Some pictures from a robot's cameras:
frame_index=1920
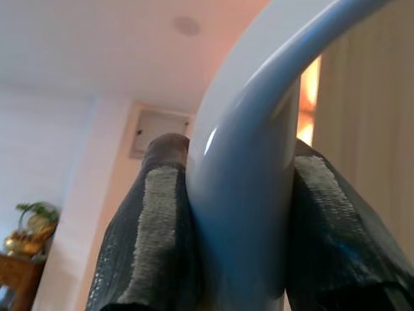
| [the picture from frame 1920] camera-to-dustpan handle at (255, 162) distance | 2.3 inches. |
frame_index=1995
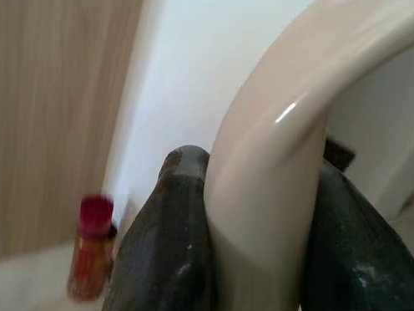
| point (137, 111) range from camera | 33.3 inches. |
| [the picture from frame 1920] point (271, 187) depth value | 2.4 inches. |
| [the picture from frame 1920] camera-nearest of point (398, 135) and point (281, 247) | Point (281, 247). |
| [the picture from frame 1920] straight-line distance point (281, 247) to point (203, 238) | 0.6 inches. |
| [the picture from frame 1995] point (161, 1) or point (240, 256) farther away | Point (161, 1). |
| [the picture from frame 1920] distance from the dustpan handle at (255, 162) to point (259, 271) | 0.9 inches. |
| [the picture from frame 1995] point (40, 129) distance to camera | 31.4 inches. |
